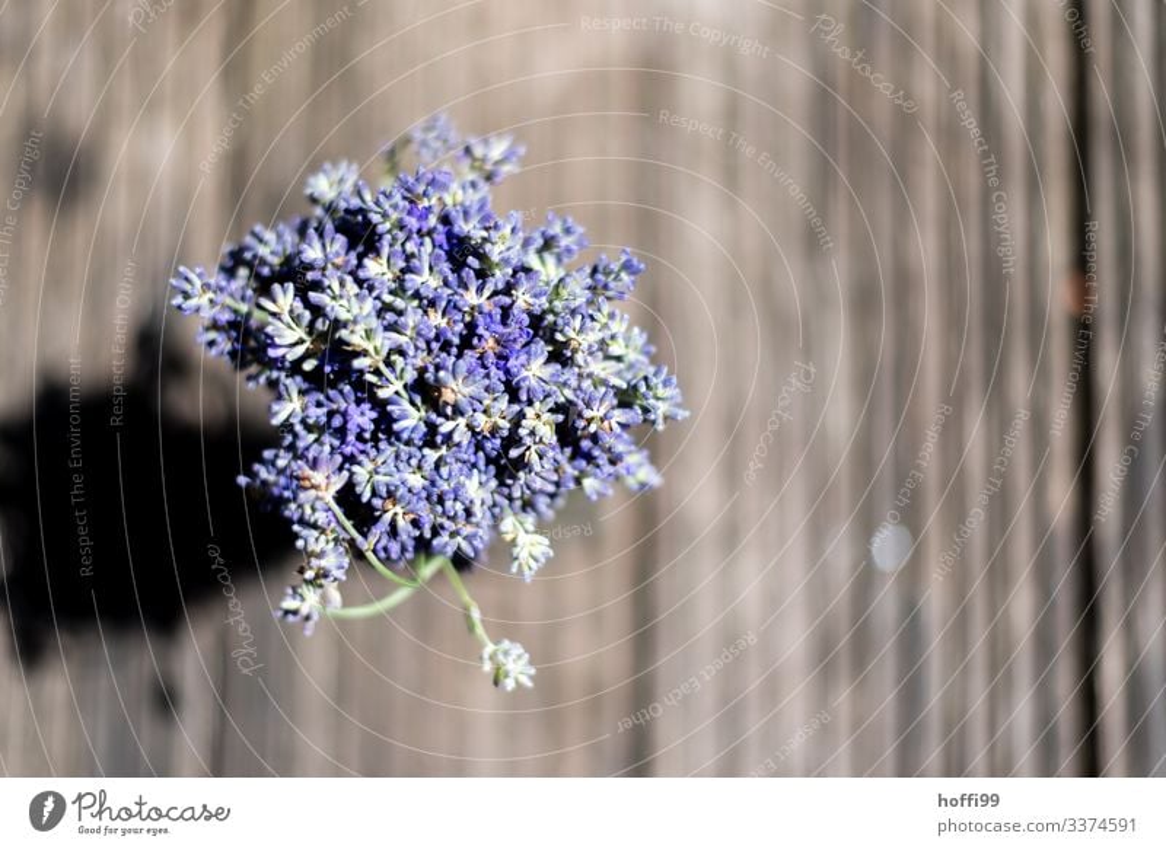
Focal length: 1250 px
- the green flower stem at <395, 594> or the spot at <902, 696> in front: The green flower stem at <395, 594>.
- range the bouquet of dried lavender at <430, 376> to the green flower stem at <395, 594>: 7 cm.
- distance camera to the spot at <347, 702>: 33 cm.
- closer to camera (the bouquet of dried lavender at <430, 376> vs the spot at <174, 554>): The bouquet of dried lavender at <430, 376>.
